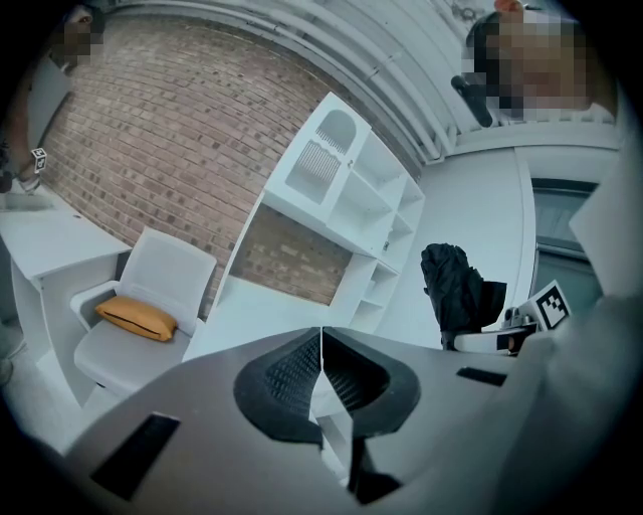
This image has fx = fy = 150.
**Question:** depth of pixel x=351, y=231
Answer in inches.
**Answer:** 41.2

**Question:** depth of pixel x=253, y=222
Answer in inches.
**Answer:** 32.2

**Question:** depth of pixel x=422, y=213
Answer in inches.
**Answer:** 53.2

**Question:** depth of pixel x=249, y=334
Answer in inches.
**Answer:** 19.0

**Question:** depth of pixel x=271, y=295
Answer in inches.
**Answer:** 33.4

